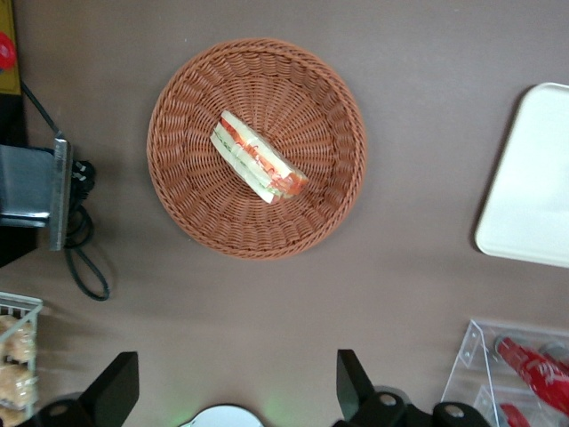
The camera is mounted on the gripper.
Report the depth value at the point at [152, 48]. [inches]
18.5 inches
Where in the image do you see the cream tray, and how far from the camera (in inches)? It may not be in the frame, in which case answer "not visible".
[533, 177], 20.8 inches
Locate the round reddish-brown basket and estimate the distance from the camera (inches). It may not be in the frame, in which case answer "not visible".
[200, 219], 19.7 inches
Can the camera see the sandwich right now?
yes
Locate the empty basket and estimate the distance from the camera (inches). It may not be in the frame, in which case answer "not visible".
not visible
